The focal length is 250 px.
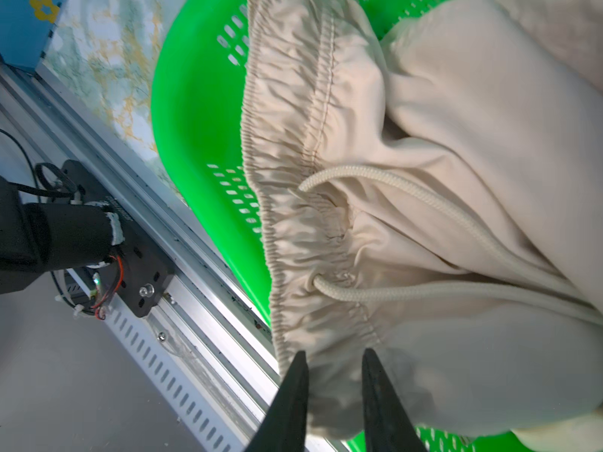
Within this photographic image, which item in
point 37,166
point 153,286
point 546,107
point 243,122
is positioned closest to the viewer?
point 546,107

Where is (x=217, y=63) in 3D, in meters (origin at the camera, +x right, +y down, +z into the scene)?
(-0.052, -0.097, 0.165)

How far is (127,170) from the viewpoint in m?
0.318

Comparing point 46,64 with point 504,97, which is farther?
point 46,64

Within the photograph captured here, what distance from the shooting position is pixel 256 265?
0.147 metres

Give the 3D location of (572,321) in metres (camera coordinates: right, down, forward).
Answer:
(0.120, 0.040, 0.100)

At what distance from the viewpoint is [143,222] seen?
304 millimetres

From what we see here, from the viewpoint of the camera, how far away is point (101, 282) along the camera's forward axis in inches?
12.22

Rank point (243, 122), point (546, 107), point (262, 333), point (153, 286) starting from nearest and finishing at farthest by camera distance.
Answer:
point (546, 107)
point (243, 122)
point (262, 333)
point (153, 286)

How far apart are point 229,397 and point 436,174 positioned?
0.270 m

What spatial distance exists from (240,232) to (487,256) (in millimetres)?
132

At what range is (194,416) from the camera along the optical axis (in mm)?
277

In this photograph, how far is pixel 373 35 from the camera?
132 mm

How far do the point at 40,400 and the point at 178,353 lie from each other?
0.730ft

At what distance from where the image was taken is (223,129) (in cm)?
18.0

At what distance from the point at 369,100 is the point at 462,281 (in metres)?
0.099

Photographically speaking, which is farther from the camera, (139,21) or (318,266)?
(139,21)

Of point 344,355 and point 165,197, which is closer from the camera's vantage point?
point 344,355

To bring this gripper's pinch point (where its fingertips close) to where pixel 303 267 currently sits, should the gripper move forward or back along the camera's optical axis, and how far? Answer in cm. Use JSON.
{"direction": "forward", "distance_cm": 2.1}

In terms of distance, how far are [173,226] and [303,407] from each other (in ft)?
0.854

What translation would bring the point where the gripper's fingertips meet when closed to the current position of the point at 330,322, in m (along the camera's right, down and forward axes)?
(0.002, -0.011, 0.011)

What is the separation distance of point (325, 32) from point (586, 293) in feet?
0.527

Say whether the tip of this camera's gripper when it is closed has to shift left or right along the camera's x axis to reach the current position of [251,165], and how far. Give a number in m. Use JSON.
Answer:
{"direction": "left", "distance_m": 0.036}

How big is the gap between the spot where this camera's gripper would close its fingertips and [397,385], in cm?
2.9

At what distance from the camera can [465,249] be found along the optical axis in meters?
0.120

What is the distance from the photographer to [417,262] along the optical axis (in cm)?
13.1

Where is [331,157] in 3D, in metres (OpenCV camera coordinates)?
(0.018, -0.036, 0.140)
